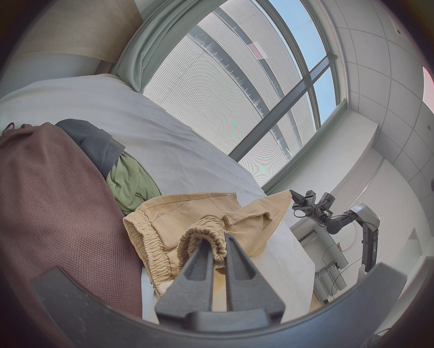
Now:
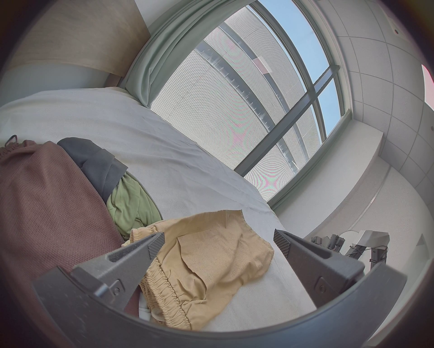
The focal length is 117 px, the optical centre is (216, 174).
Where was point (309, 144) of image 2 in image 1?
[303, 131]
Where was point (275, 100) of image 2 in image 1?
[270, 86]
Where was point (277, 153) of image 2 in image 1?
[270, 139]
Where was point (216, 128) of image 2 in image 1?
[210, 113]
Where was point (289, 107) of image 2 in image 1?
[284, 94]
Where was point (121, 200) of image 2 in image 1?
[121, 176]
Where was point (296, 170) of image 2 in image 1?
[289, 158]
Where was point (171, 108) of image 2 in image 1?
[164, 93]
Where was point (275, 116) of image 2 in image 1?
[269, 102]
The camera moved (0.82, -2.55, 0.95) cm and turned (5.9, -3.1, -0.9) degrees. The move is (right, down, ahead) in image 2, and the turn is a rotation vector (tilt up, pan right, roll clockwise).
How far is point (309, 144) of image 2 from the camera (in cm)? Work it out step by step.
Match in image 1: (303, 131)
Lens distortion: too large to triangulate
Depth by eye ≈ 165.9 cm
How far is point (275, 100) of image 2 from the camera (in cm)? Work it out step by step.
Match in image 1: (270, 86)
Lens distortion: too large to triangulate
Depth by eye ≈ 118.9 cm
